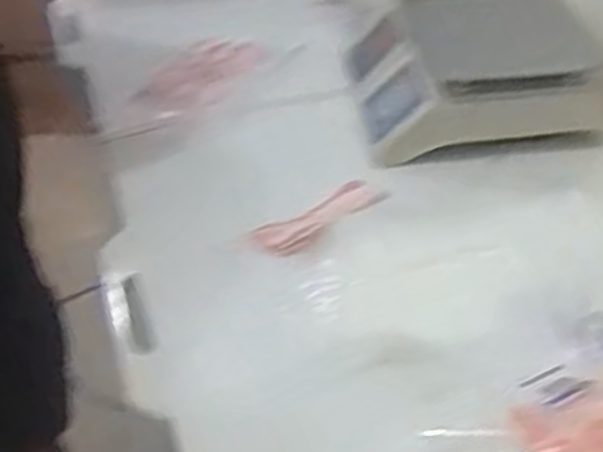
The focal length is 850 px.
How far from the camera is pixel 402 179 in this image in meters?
1.093

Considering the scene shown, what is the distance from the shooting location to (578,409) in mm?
700

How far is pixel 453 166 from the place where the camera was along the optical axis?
1.100m

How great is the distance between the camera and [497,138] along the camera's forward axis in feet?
3.643

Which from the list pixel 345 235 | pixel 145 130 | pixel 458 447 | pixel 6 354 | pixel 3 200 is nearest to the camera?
pixel 458 447

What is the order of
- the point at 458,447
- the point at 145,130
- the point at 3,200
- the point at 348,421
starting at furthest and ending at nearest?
the point at 3,200 > the point at 145,130 > the point at 348,421 > the point at 458,447

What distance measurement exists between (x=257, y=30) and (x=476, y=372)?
107.7cm

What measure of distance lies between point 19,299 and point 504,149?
2.995 ft

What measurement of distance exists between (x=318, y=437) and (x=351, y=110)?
567 mm

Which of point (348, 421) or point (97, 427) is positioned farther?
point (97, 427)

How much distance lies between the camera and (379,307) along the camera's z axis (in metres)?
0.898

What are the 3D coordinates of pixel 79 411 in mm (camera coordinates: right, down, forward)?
(-406, 356, 1717)

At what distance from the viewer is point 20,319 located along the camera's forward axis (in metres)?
1.615

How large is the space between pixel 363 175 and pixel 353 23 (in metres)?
0.359

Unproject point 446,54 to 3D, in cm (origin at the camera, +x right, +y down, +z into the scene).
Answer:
(19.7, -23.0, 115.0)

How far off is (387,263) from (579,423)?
1.059ft

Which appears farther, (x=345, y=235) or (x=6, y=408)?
(x=6, y=408)

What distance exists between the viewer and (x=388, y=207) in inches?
40.45

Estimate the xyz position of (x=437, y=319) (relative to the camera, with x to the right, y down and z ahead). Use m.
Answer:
(0.141, 0.097, 0.870)

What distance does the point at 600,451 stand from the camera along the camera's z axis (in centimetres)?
65.5

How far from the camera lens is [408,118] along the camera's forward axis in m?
1.123

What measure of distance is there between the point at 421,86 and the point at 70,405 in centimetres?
96.1

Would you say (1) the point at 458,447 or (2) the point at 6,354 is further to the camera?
(2) the point at 6,354
